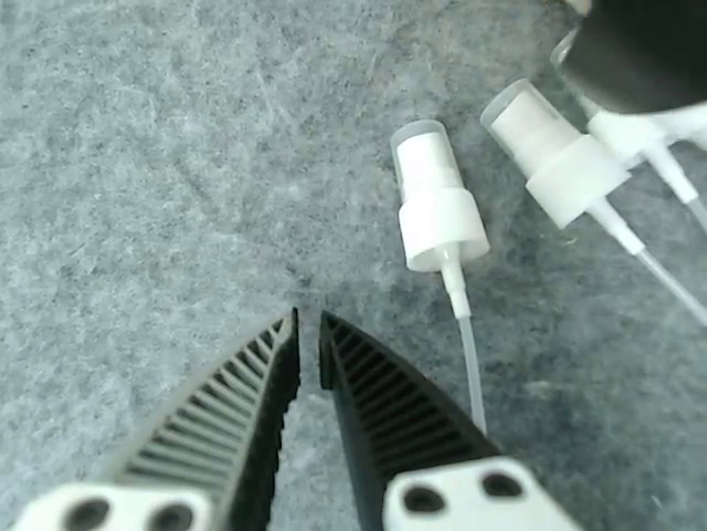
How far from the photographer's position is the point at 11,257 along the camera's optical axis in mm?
156

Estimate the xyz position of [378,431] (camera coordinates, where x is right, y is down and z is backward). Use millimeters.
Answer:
(5, 29, -92)

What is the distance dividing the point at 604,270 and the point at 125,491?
4.79 inches

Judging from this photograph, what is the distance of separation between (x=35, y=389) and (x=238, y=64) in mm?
116

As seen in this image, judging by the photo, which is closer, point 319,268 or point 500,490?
point 500,490

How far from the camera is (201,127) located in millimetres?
155

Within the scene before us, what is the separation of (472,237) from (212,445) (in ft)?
0.240

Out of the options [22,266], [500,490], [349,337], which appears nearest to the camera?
[500,490]

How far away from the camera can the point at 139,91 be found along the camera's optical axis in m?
0.160

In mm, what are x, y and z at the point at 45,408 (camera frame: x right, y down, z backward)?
(-90, 40, -147)

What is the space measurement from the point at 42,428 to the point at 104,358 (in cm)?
2.7

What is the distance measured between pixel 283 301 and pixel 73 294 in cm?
6.5

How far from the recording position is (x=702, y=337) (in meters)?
0.128

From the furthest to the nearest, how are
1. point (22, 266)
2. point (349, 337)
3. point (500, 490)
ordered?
1. point (22, 266)
2. point (349, 337)
3. point (500, 490)

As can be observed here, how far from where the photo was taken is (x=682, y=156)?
0.135 meters

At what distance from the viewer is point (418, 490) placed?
75 mm

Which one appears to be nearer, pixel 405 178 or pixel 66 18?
pixel 405 178

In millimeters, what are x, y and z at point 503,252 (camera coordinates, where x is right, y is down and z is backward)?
(41, -5, -138)

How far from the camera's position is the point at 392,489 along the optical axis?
0.075 meters

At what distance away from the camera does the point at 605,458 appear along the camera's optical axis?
126 mm

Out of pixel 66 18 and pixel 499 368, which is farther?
pixel 66 18

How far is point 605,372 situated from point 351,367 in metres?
0.068

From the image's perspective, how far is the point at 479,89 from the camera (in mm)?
146
